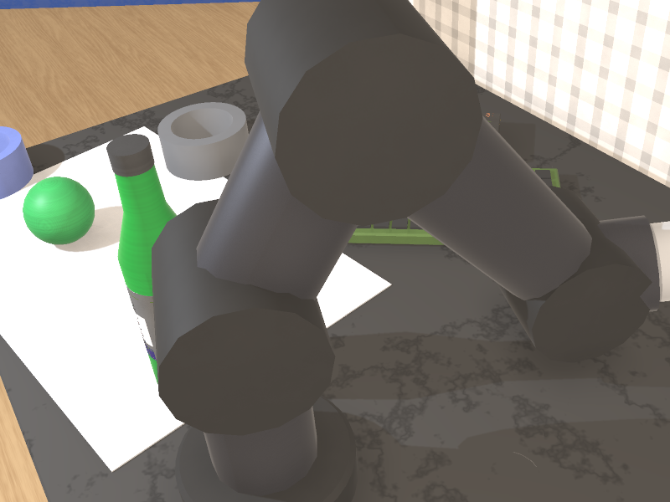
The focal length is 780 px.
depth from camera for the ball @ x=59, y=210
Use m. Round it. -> 0.81
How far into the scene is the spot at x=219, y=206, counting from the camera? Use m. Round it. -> 0.44
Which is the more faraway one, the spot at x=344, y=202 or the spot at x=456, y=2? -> spot at x=456, y=2
